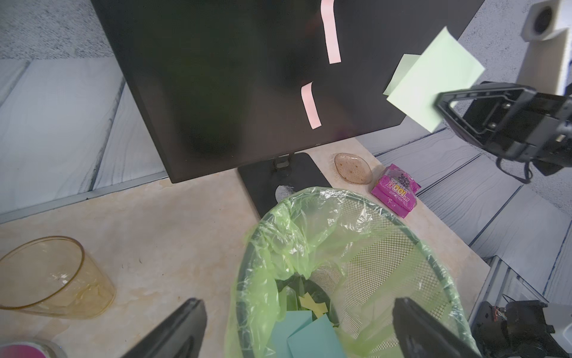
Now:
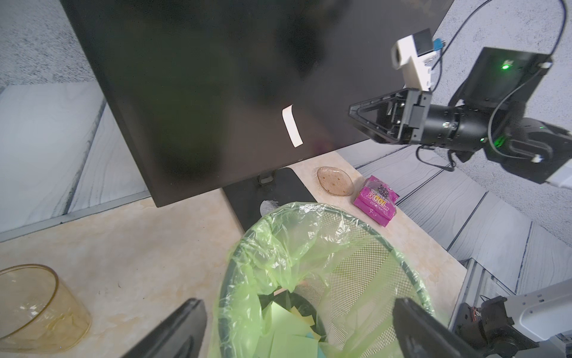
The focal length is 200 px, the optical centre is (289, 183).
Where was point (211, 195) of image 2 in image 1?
[227, 178]
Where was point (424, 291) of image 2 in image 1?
[453, 288]
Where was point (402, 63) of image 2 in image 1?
moved
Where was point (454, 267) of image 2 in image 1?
[476, 264]
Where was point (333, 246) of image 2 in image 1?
[353, 235]
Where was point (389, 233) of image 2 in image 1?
[408, 225]
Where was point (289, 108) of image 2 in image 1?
[308, 87]
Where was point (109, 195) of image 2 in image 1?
[130, 174]
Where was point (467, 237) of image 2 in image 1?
[493, 233]
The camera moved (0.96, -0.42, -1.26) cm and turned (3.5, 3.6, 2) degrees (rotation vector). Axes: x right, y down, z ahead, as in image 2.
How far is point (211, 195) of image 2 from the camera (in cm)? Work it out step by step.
Same point in image 1: (227, 178)
Lens distortion: small
Without the rotation = (227, 178) rotated by (-3.5, -3.6, -2) degrees = (213, 193)
Disparity in x = 213 - 211 = 2 px, too small to triangulate
Depth ≈ 53.7 cm
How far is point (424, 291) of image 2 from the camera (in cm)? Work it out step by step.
Same point in image 1: (453, 288)
Lens distortion: small, but non-square pixels can throw off triangulation
Depth ≈ 24.0 cm
